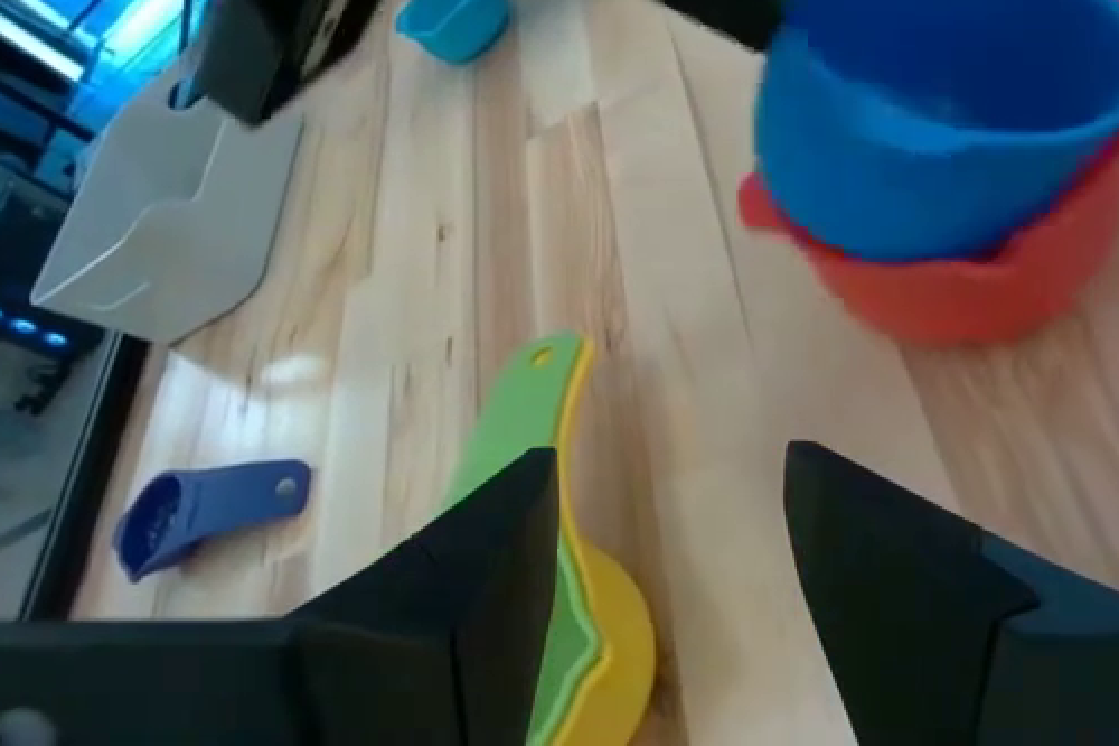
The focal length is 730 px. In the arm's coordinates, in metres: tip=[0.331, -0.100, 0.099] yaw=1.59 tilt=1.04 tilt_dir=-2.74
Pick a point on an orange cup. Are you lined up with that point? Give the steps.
Orange cup: at (938, 301)
Spot straight below the gripper: (865, 622)
Gap right in the picture ≈ 0.040 m
Gap up in the picture ≈ 0.062 m
Picture right, in the arm's axes = (cos(yaw), sin(yaw)) = (cos(1.59), sin(1.59)) = (-0.019, 1.000)
Picture up, in the arm's axes = (-sin(yaw), cos(yaw)) = (-1.000, -0.019)
Move = gap right · picture right + gap up · picture up = 0.040 · (-0.019, 1.000) + 0.062 · (-1.000, -0.019) = (-0.063, 0.039) m
Target = tip + move = (0.331, -0.100) + (-0.063, 0.039) = (0.268, -0.061) m
Length of the move = √((-0.063)² + 0.039²) = 0.074 m
Lined up (within 0.02 m)? 0.074 ≥ 0.02, so no
